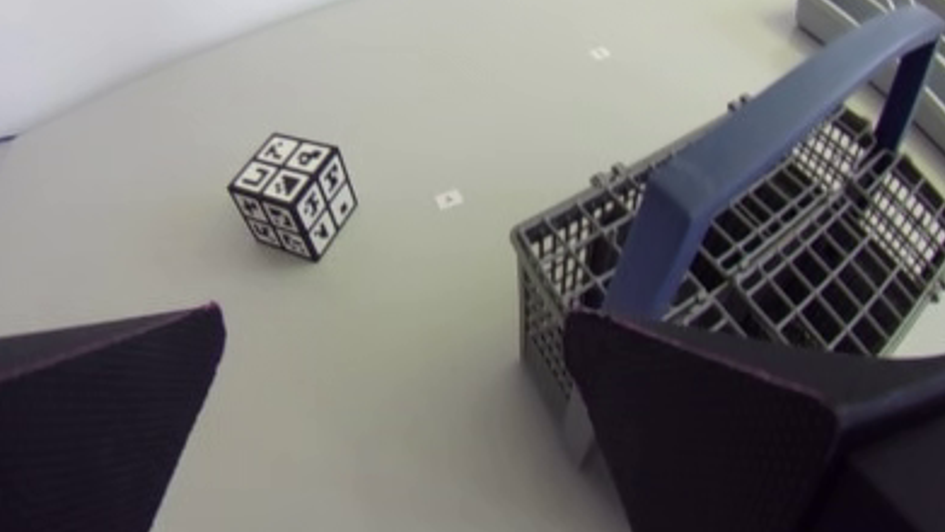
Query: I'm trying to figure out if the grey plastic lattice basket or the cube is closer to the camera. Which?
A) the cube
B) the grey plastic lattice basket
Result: B)
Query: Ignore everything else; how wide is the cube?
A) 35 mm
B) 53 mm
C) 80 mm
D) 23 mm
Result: C)
